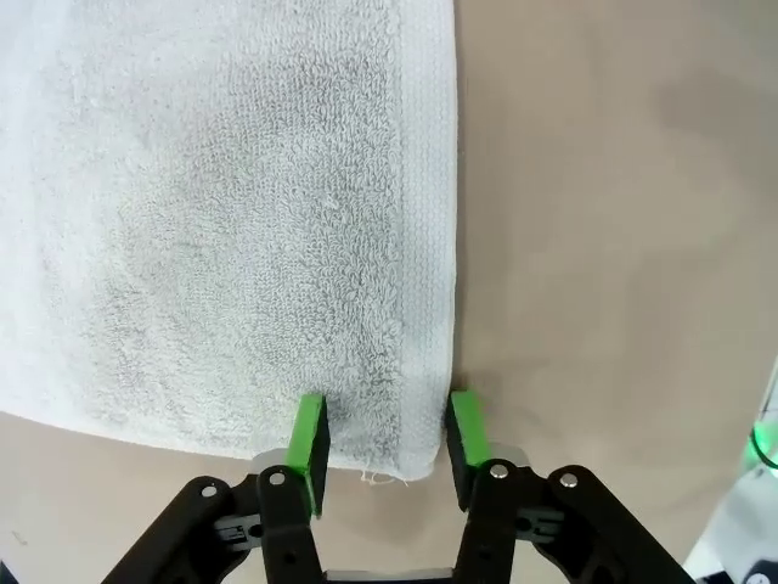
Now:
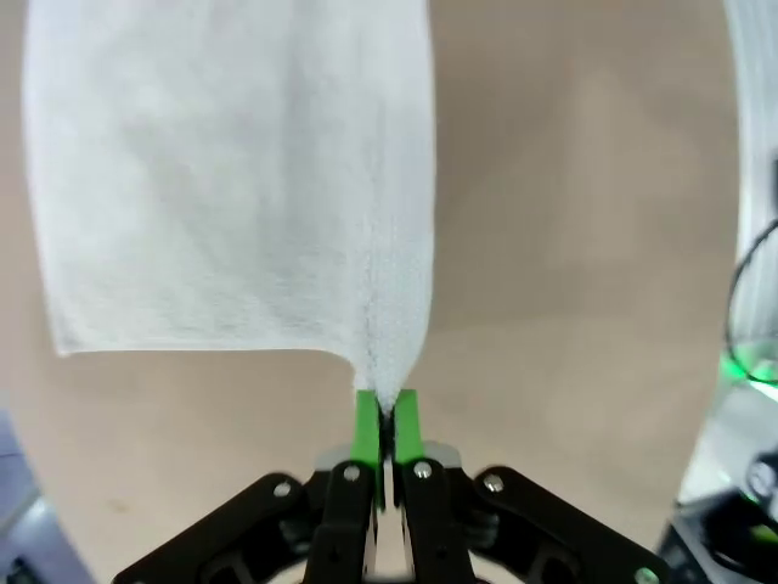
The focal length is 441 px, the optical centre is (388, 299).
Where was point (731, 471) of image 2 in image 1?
[726, 566]
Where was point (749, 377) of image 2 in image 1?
[766, 462]
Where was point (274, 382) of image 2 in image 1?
[105, 471]
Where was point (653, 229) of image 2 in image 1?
[646, 322]
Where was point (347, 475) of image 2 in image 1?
on the gripper
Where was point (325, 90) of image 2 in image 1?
[101, 109]
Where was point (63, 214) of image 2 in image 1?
out of view
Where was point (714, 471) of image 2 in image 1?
[710, 556]
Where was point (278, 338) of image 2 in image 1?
[97, 428]
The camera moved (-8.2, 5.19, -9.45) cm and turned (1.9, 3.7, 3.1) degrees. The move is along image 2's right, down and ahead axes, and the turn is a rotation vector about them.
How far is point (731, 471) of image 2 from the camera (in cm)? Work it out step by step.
In image 1: (726, 566)
Lens distortion: too large to triangulate
Depth ≈ 40.0 cm
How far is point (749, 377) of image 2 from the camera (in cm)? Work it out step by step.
In image 1: (766, 462)
Lens distortion: too large to triangulate
Depth ≈ 40.3 cm
